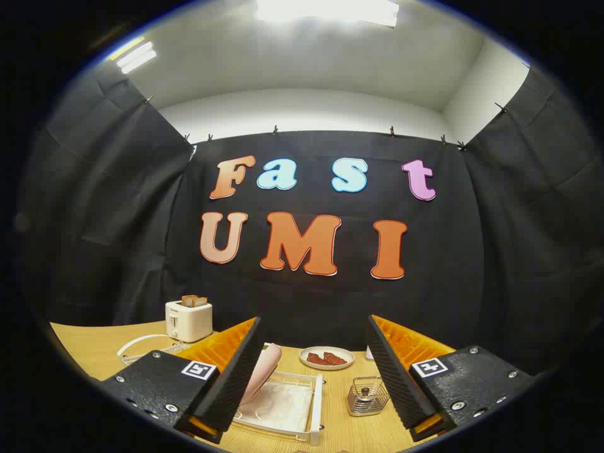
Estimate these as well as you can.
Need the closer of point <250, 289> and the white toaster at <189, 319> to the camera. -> the white toaster at <189, 319>
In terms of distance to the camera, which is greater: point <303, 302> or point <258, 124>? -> point <258, 124>
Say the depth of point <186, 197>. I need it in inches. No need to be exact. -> 48 inches
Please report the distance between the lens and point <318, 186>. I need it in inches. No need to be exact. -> 42 inches
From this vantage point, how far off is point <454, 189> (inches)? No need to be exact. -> 36 inches
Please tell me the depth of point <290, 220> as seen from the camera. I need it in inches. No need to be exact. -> 39 inches
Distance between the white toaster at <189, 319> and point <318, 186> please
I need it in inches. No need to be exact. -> 36 inches
